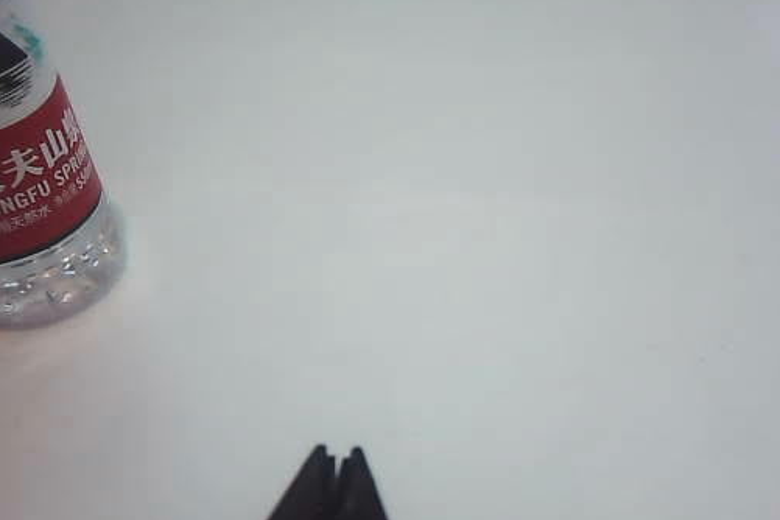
Is the gap between the fingertips and the bottle @ [0, 192] smaller than 15 in?
1) Yes
2) No

1)

